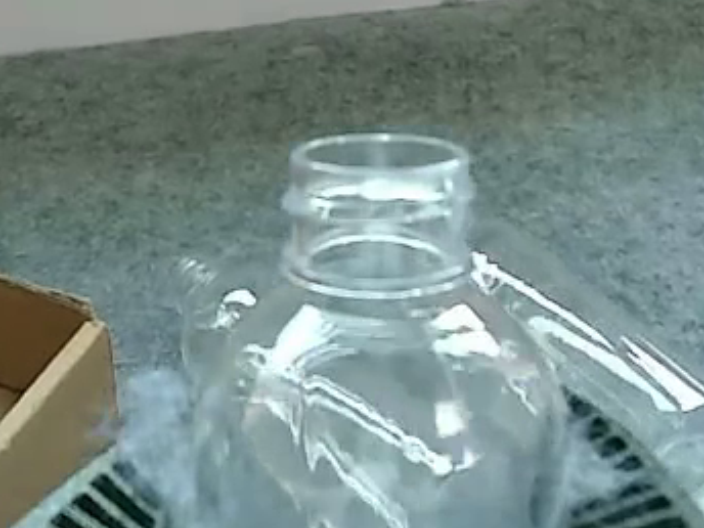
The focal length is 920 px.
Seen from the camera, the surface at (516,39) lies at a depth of 0.525 m.
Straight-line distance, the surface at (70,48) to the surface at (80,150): 0.090 m.
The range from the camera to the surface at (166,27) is 0.471 m.
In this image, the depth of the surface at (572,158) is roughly 0.424 m.
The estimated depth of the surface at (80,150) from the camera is 0.402 m.
